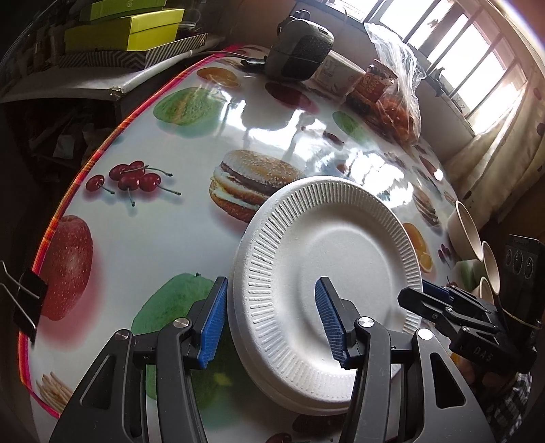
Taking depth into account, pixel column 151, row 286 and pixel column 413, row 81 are 67.6 cm apart.
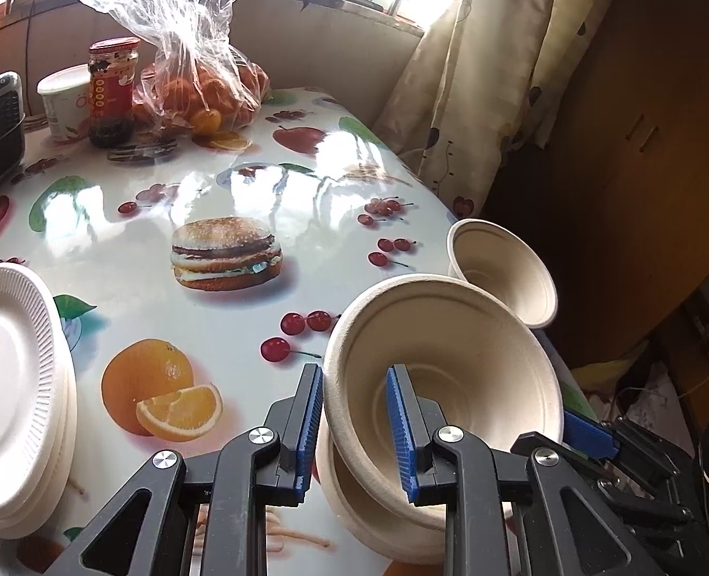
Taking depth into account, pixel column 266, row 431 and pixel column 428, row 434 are 4.5 cm apart.
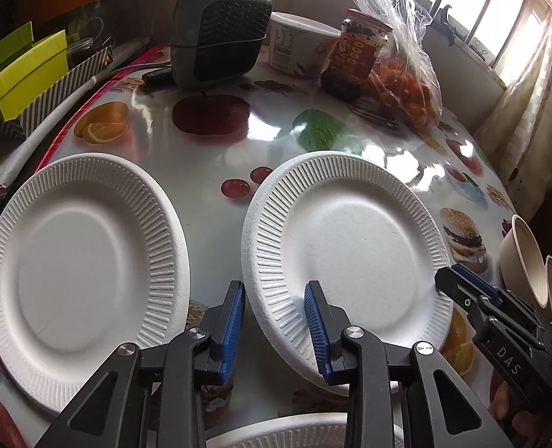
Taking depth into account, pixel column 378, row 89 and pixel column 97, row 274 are 40.4 cm apart.
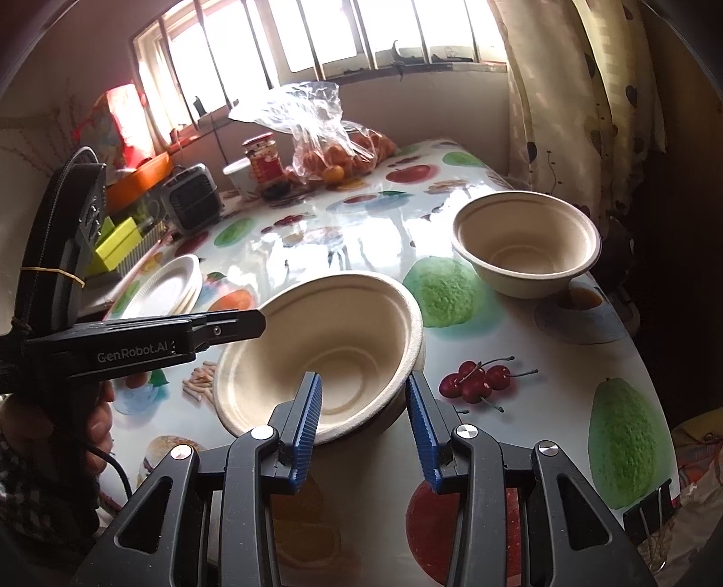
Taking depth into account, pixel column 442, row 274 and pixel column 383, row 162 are 40.7 cm apart.
